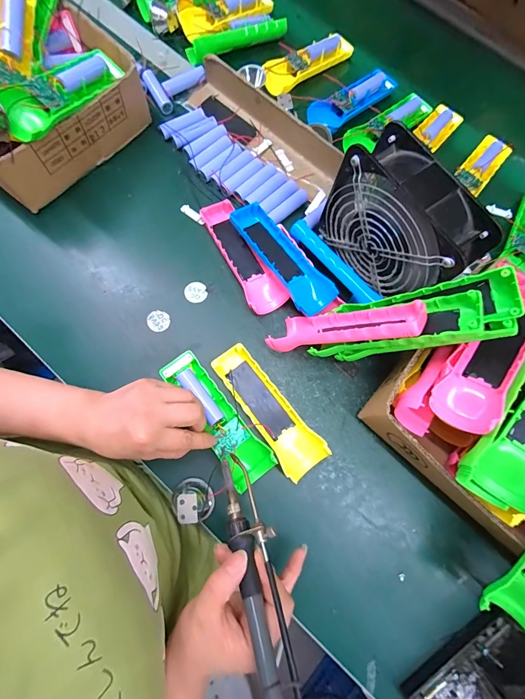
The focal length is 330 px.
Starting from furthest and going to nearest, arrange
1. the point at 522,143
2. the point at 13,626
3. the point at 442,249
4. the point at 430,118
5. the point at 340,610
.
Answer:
the point at 522,143, the point at 430,118, the point at 340,610, the point at 442,249, the point at 13,626

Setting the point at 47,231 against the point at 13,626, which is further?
the point at 47,231

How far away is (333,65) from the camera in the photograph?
1.674 ft

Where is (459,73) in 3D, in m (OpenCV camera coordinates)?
(0.376, -0.527, 0.622)

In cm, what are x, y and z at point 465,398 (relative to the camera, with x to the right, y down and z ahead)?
(18.4, 4.4, 29.8)

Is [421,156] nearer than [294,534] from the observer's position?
Yes

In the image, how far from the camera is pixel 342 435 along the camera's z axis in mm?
370

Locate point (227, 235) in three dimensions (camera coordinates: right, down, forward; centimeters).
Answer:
(-4.4, -14.7, 41.8)

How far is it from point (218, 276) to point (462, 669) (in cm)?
47.5

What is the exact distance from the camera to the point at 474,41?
600 millimetres

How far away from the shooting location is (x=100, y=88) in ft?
1.223

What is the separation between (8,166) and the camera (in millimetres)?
344

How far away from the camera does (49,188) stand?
0.398m

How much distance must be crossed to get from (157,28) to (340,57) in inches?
11.23

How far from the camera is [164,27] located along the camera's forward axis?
49.3 centimetres

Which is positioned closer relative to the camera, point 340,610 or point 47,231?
point 340,610

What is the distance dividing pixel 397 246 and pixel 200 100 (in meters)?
0.381

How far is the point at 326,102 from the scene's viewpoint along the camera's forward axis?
1.533 ft

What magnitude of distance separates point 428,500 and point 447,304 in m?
0.216

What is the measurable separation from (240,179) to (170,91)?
183 mm

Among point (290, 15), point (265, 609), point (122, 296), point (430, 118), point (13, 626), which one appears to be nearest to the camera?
point (13, 626)

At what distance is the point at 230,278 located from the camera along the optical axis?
40.6cm

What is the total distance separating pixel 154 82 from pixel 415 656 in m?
0.768
